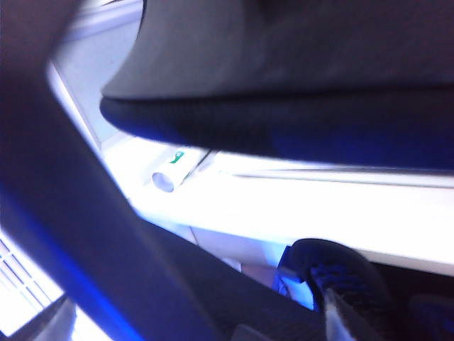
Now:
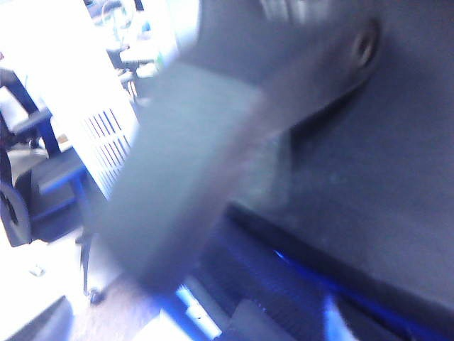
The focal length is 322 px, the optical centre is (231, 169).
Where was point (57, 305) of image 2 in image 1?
on the gripper
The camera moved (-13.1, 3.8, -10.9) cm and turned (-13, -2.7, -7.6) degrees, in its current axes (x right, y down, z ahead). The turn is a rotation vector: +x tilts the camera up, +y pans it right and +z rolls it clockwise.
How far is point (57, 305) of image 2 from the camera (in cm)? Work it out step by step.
In image 1: it moves with the camera, so can't triangulate
Depth: about 8.5 cm
